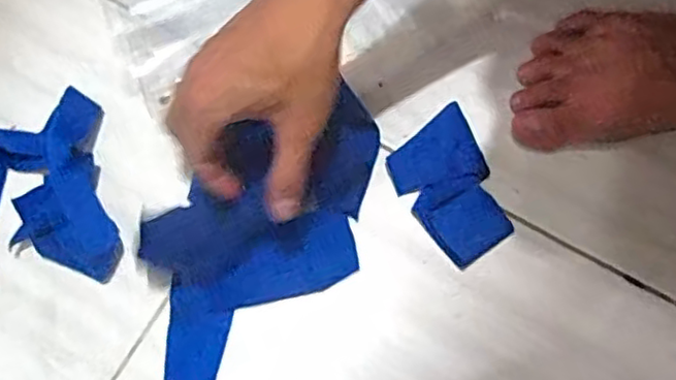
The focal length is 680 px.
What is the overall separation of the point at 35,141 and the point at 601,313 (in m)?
0.43

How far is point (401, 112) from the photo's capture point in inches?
20.50

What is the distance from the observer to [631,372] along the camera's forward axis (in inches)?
18.61

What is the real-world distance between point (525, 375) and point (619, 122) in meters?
0.20

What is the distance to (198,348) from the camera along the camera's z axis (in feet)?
1.51

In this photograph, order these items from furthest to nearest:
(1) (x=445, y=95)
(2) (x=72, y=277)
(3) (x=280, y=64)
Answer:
(1) (x=445, y=95), (2) (x=72, y=277), (3) (x=280, y=64)

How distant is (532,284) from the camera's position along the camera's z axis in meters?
0.49

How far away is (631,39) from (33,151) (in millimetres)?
454

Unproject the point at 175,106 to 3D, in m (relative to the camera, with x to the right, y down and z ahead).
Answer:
(-0.098, -0.051, 0.404)

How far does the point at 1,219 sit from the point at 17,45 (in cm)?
14.4

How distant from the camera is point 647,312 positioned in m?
0.49

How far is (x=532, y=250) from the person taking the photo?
49.5 cm

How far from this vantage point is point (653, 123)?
1.689ft

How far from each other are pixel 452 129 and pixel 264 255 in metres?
0.17

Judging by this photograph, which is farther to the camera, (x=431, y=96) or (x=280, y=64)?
(x=431, y=96)

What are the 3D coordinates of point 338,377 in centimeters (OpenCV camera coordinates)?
(-0.1, 12.6, 46.6)

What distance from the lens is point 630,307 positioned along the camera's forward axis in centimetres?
48.8

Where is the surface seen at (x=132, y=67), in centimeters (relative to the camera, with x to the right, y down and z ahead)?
(-16.2, -9.7, 52.3)

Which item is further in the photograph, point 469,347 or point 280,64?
point 469,347

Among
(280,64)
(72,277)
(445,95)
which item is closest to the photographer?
(280,64)

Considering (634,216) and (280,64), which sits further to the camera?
(634,216)

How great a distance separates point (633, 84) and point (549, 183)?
9.4 cm

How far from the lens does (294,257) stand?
19.10 inches
